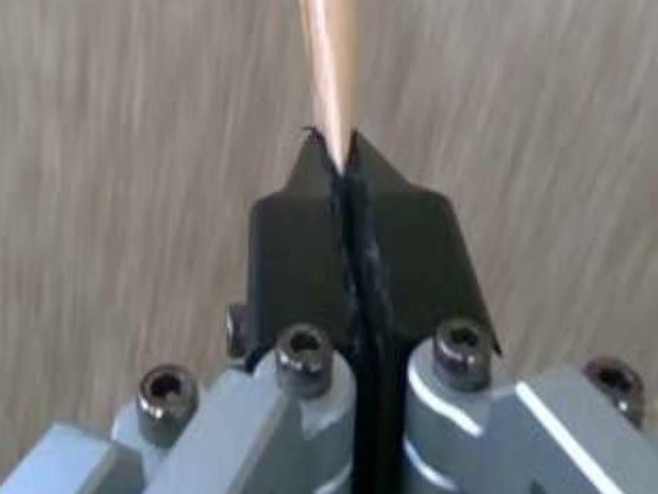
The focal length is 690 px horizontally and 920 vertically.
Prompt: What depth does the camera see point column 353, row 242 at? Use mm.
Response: 123mm

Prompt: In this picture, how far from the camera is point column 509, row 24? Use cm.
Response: 21.9cm

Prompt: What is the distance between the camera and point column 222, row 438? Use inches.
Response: 3.1in

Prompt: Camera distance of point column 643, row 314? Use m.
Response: 0.190m

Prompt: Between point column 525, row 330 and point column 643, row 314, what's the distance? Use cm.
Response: 3.1cm

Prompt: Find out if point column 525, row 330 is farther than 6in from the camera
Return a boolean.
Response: True

